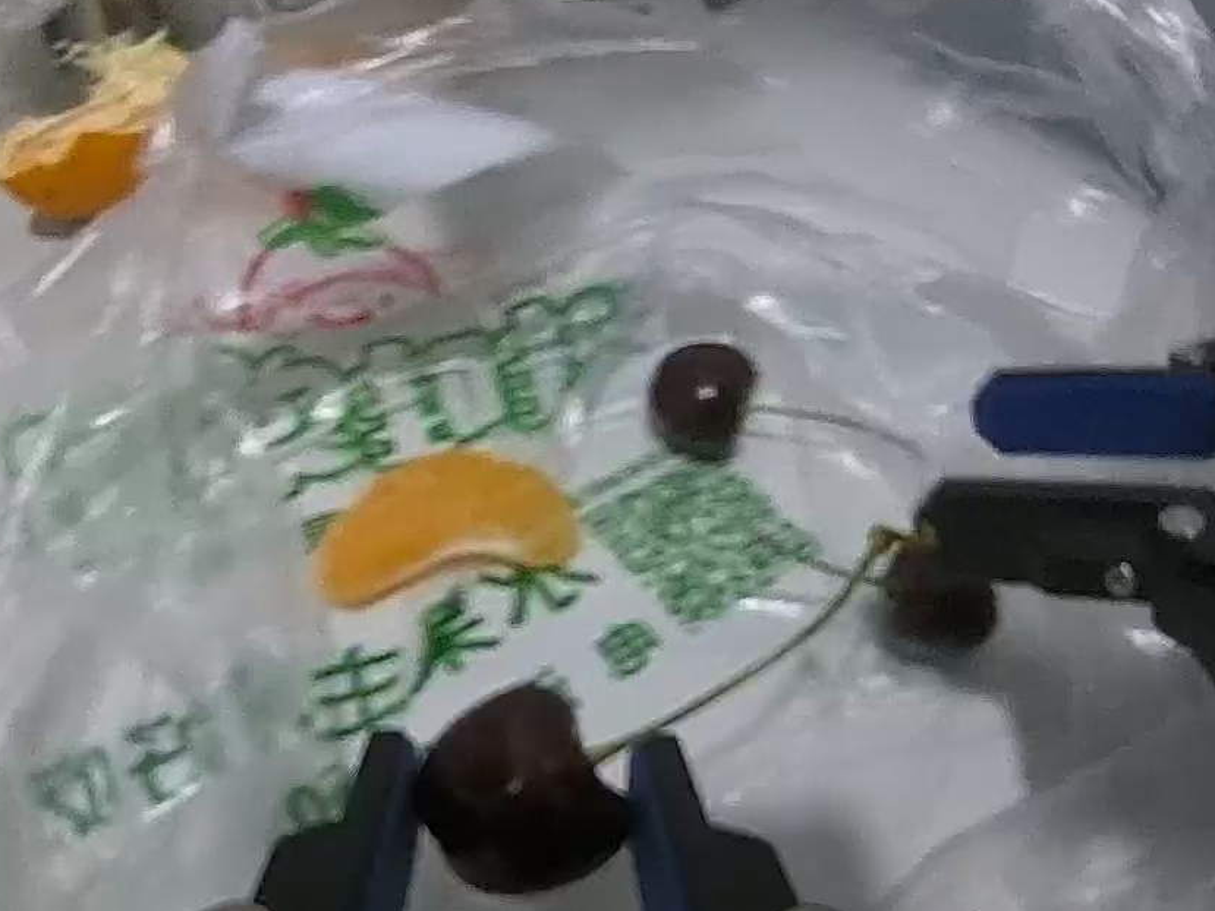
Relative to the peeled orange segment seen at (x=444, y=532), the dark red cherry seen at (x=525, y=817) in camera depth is closer.
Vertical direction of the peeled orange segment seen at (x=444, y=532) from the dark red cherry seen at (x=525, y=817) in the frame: up
